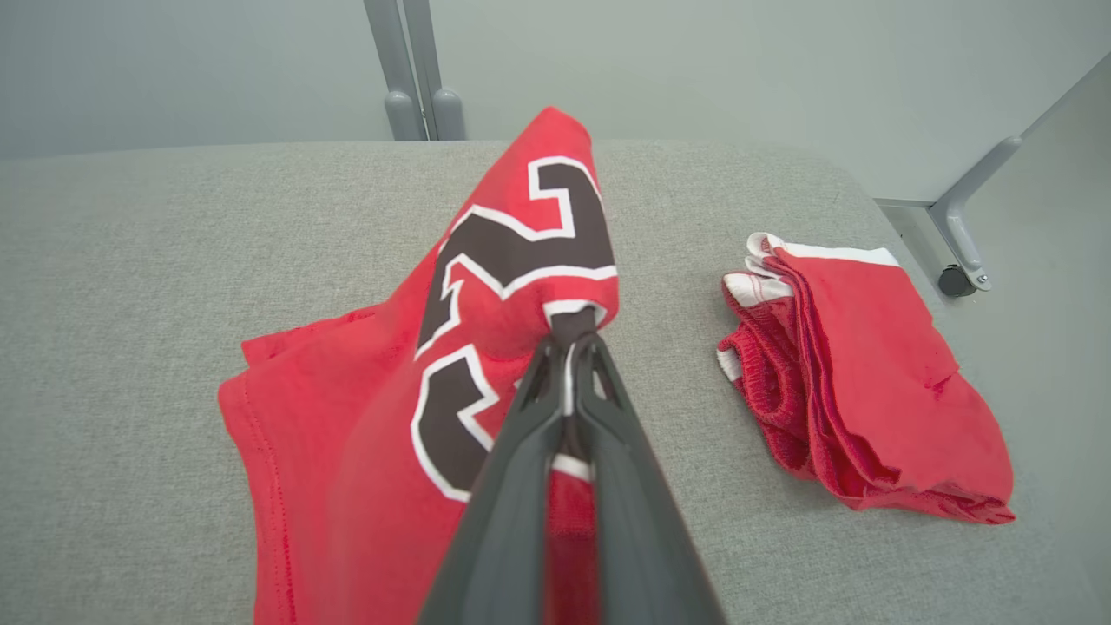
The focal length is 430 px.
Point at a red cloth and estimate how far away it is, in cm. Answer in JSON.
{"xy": [873, 417], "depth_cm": 20.5}
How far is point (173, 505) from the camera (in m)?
0.205
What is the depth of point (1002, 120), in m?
0.738
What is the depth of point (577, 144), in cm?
12.0
